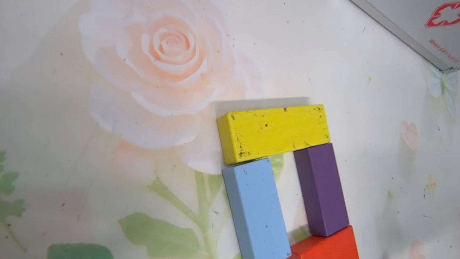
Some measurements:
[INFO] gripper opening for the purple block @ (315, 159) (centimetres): 3
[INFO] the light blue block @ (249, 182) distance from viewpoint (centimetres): 15
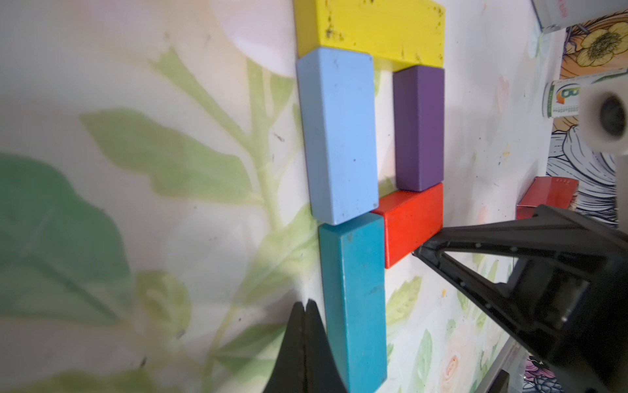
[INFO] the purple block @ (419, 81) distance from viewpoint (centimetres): 11
